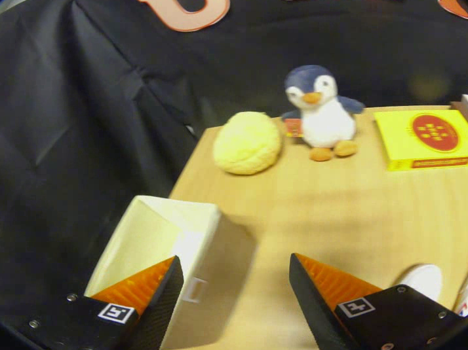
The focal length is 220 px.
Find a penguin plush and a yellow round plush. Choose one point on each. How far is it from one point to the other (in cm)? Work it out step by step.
Penguin plush: pixel (325, 110), depth ≈ 37.8 cm
Yellow round plush: pixel (246, 144), depth ≈ 43.7 cm
Gap across the image ≈ 17.0 cm
Depth gap = 43.7 − 37.8 = 5.9 cm
Total distance = √(gap across the image² + depth gap²) = √(17.0² + 5.9²) = 18.0 cm
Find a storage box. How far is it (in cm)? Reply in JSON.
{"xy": [168, 227], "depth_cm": 43.3}
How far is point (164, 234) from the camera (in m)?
0.42
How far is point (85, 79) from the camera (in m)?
0.66
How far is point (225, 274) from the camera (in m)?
0.29
